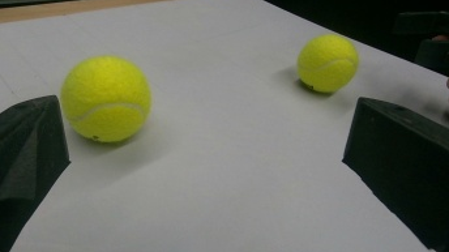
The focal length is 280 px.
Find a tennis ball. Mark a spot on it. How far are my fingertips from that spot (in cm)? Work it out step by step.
Where the fingertips would meet: pixel (205, 111), depth ≈ 10.8 cm
Tennis ball: pixel (106, 93), depth ≈ 19.3 cm
Ahead = object depth - fingertip depth = 19.3 - 10.8 = 8.5 cm
Right of the fingertips ≈ -6.4 cm
Down from the fingertips ≈ -1.6 cm
Straight-line distance = √(ahead² + right² + down²) = √(8.5² + (-6.4)² + (-1.6)²) = 10.8 cm
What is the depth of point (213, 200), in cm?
20.4
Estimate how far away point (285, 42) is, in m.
0.456
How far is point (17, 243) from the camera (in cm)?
16.0
